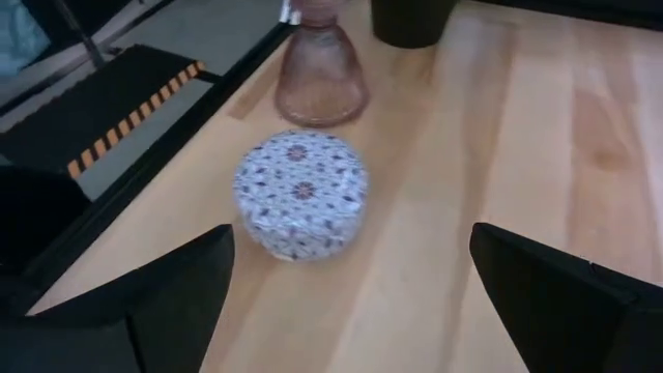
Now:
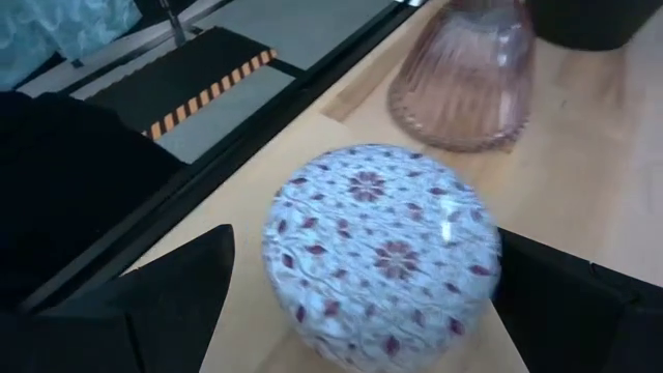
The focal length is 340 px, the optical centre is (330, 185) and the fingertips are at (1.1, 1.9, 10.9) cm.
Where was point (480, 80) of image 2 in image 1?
[327, 79]
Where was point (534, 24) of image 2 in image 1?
[375, 33]
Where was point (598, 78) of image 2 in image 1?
[417, 67]
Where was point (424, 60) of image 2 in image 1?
[291, 71]
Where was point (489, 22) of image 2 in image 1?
[323, 43]
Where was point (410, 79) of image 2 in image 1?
[285, 84]
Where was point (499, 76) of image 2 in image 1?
[339, 75]
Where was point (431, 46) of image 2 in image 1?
[293, 60]
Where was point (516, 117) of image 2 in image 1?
[359, 100]
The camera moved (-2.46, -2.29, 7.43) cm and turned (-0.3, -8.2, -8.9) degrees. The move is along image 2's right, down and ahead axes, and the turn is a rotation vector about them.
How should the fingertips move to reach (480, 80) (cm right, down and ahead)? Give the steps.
Match in image 1: (327, 79)
Lens distortion: small
Corrected for the turn = (327, 79) rotated by (0.3, 8.2, 8.9) degrees = (393, 80)
Parallax in x = 393 − 480 = -87 px
Pixels from centre = 393 − 330 = 63 px
Depth = (focal length × move right − pixels from centre × move ahead) ÷ parallax = (340 × (-2.46) − 63 × 7.43) ÷ (-87) = (-836.4 − 468.09) ÷ (-87) = -1304.49 ÷ (-87) = 15.0 cm
Right of the camera = (x − centre x) × depth ÷ focal length = (480 − 330) × 15.0 ÷ 340 = 6.6 cm
Down from the camera = (y − centre y) × depth ÷ focal length = (80 − 185) × 15.0 ÷ 340 = -4.6 cm
From the fingertips = (right, down, depth) − fingertips = (6.6, -4.6, 15.0) − (1.1, 1.9, 10.9) = (5.5, -6.5, 4.1) cm
Would the fingertips close on that exact spot? no
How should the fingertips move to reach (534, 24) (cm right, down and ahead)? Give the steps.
Match in image 1: (375, 33)
Lens distortion: small
Corrected for the turn = (375, 33) rotated by (0.3, 8.2, 8.9) degrees = (450, 38)
Parallax in x = 450 − 534 = -84 px
Pixels from centre = 450 − 330 = 120 px
Depth = (focal length × move right − pixels from centre × move ahead) ÷ parallax = (340 × (-2.46) − 120 × 7.43) ÷ (-84) = (-836.4 − 891.6) ÷ (-84) = -1728 ÷ (-84) = 20.6 cm
Right of the camera ≈ 12.5 cm
Down from the camera ≈ -9.9 cm
From the fingertips = (right, down, depth) − fingertips = (12.5, -9.9, 20.6) − (1.1, 1.9, 10.9) = (11.4, -11.8, 9.7) cm
Would the fingertips close on that exact spot? no
